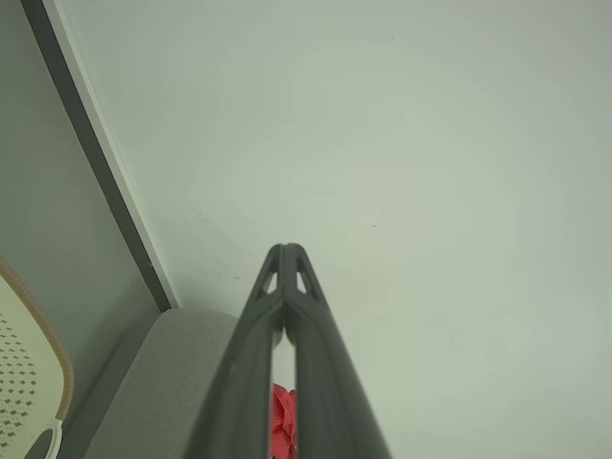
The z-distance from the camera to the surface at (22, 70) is 50 cm.
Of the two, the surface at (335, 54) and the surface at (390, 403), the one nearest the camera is the surface at (335, 54).
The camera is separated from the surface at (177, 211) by 70 cm.
